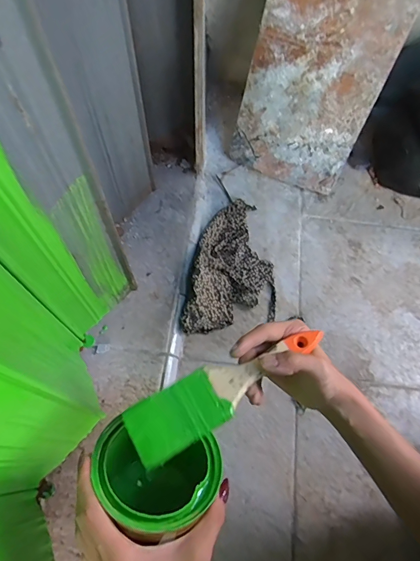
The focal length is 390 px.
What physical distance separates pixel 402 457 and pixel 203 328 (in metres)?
0.321

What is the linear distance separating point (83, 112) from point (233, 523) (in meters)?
0.543

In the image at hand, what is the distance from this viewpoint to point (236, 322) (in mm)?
630

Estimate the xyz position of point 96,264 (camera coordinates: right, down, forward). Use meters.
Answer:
(-0.134, -0.019, 0.459)

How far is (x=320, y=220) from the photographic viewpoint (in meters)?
0.723

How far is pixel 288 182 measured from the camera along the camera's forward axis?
74.6cm

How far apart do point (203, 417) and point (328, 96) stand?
574 millimetres

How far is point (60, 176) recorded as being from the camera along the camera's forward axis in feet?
1.067

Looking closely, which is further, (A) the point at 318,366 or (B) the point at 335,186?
(B) the point at 335,186

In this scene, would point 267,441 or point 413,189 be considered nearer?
point 267,441

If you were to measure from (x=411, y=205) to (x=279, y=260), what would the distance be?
0.288 metres

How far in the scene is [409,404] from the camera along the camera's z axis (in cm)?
58.7

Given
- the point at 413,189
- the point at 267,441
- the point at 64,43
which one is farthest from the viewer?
the point at 413,189

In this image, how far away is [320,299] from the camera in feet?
2.157

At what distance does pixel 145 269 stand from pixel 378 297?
39.8 cm

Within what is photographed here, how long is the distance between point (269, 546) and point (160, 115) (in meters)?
0.656

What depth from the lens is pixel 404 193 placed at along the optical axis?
28.98 inches

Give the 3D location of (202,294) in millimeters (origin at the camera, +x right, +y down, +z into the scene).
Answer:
(-12, 22, 617)

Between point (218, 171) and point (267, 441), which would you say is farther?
point (218, 171)

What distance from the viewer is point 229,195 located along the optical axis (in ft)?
2.407

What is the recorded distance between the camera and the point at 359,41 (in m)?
0.580

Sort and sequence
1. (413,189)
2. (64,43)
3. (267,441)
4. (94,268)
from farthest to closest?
(413,189) → (267,441) → (94,268) → (64,43)

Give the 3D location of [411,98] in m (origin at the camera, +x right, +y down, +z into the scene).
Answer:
(0.352, -0.318, 0.673)
